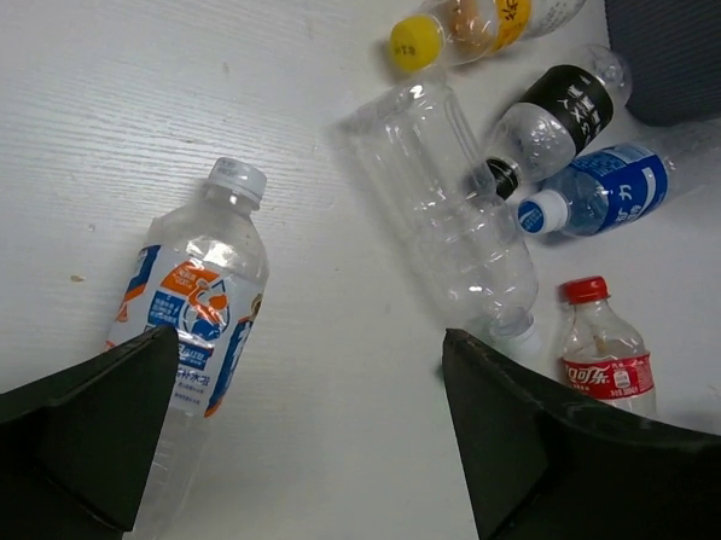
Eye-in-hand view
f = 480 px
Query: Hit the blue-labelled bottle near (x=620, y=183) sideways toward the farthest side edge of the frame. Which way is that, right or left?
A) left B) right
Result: A
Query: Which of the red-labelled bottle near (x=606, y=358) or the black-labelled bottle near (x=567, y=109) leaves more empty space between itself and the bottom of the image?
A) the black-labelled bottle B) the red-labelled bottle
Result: A
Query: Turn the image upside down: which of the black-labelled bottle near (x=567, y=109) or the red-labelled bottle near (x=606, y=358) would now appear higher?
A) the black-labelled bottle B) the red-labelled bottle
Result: B
